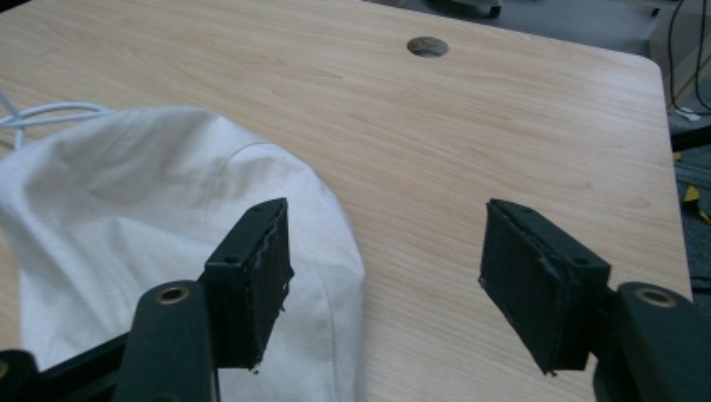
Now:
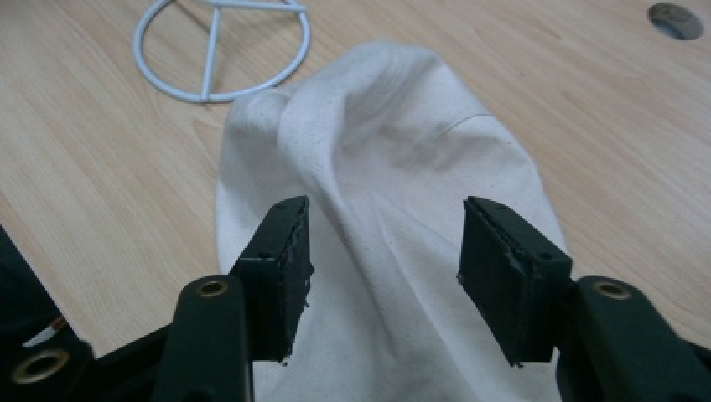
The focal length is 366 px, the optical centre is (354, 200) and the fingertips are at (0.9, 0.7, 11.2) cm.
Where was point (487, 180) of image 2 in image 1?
[276, 192]
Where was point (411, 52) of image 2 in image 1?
[161, 109]
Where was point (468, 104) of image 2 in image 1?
[242, 138]
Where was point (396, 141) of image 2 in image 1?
[184, 185]
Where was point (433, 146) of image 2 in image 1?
[219, 180]
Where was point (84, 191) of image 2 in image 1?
out of view
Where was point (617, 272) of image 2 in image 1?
[416, 234]
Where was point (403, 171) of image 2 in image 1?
[202, 210]
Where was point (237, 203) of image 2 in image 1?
[39, 285]
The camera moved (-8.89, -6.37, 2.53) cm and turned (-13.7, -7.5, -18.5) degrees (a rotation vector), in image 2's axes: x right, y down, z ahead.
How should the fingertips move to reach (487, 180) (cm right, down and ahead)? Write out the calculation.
In image 1: (276, 192)
Lens distortion: small
With the camera's turn undone = (276, 192) rotated by (13.7, 7.5, 18.5) degrees = (343, 87)
Parallax in x = 343 - 487 = -144 px
Pixels from centre = 343 - 354 = -11 px
Depth = (focal length × move right - pixels from centre × move ahead) / parallax = (366 × (-8.89) - (-11) × 2.53) / (-144) = (-3253.74 - (-27.83)) / (-144) = -3225.91 / (-144) = 22.4 cm
Right of the camera = (x - centre x) × depth / focal length = (487 - 354) × 22.4 / 366 = 8.1 cm
Down from the camera = (y - centre y) × depth / focal length = (180 - 200) × 22.4 / 366 = -1.2 cm
Offset = (right, down, depth) - fingertips = (8.1, -1.2, 22.4) - (0.9, 0.7, 11.2) = (7.2, -1.9, 11.2) cm
Between the fingers? no
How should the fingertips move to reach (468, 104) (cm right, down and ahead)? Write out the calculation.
In image 1: (242, 138)
Lens distortion: small
With the camera's turn undone = (242, 138) rotated by (13.7, 7.5, 18.5) degrees = (326, 19)
Parallax in x = 326 - 468 = -142 px
Pixels from centre = 326 - 354 = -28 px
Depth = (focal length × move right - pixels from centre × move ahead) / parallax = (366 × (-8.89) - (-28) × 2.53) / (-142) = (-3253.74 - (-70.84)) / (-142) = -3182.9 / (-142) = 22.4 cm
Right of the camera = (x - centre x) × depth / focal length = (468 - 354) × 22.4 / 366 = 7.0 cm
Down from the camera = (y - centre y) × depth / focal length = (104 - 200) × 22.4 / 366 = -5.9 cm
Offset = (right, down, depth) - fingertips = (7.0, -5.9, 22.4) - (0.9, 0.7, 11.2) = (6.1, -6.6, 11.2) cm
Between the fingers? no
